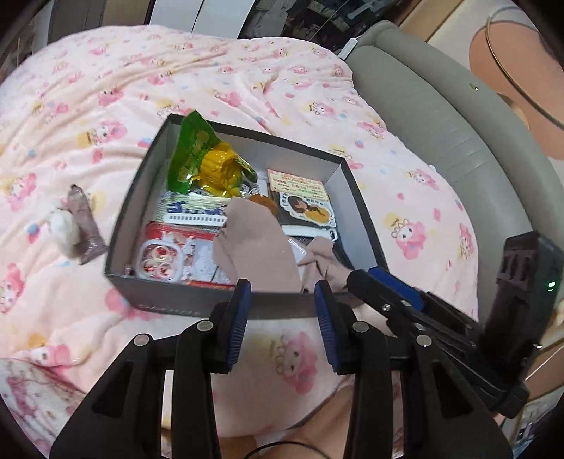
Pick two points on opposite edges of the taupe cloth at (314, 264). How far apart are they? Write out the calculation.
Real span ≈ 4.9 cm
Edge pixels: (298, 265), (340, 263)
Span in the image = √((340 - 298)² + (265 - 263)²) = 42 px
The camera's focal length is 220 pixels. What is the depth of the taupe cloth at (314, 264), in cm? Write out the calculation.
Distance from the camera = focal length × real span / span in the image = 220 × 4.9 / 42 = 25.7 cm
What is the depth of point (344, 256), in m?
0.307
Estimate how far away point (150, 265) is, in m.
0.191
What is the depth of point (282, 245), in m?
0.240
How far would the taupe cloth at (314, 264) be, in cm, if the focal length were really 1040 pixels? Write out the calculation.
Distance from the camera = focal length × real span / span in the image = 1040 × 4.9 / 42 = 121.3 cm
